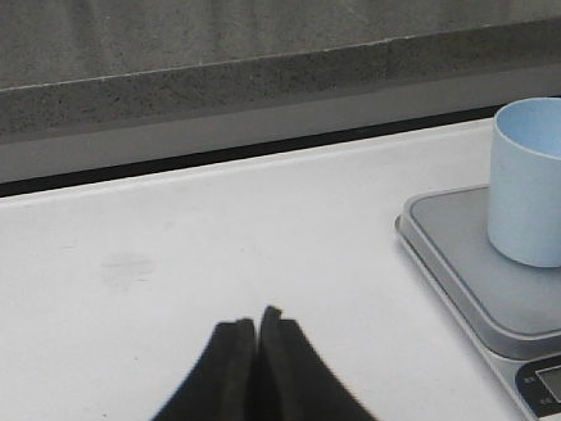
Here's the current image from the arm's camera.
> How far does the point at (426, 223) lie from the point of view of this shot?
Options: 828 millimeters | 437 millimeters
437 millimeters
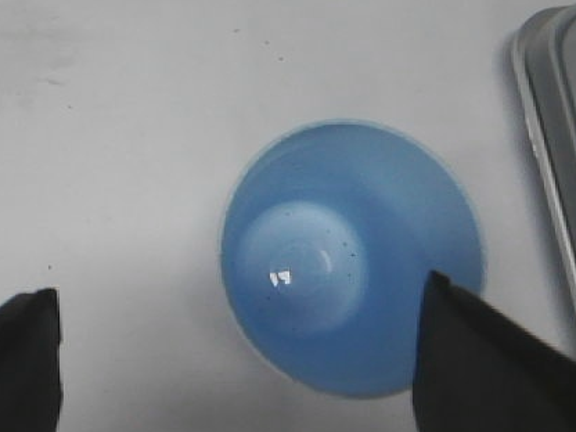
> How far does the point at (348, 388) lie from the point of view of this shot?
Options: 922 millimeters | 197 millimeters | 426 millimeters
197 millimeters
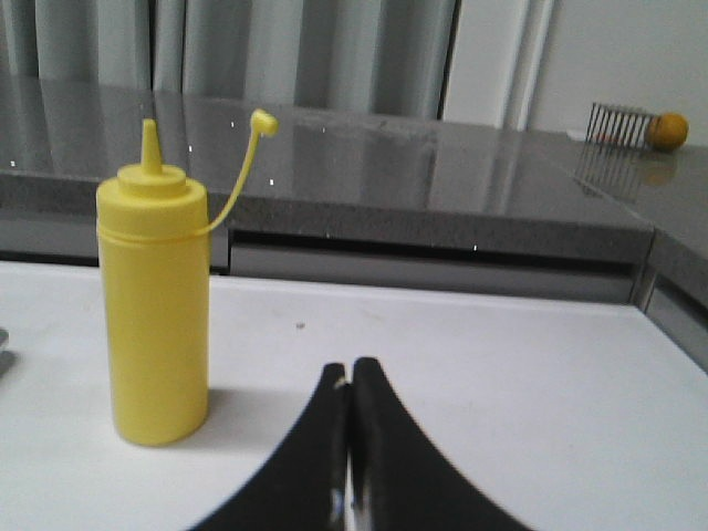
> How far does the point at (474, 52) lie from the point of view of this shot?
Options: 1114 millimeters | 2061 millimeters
1114 millimeters
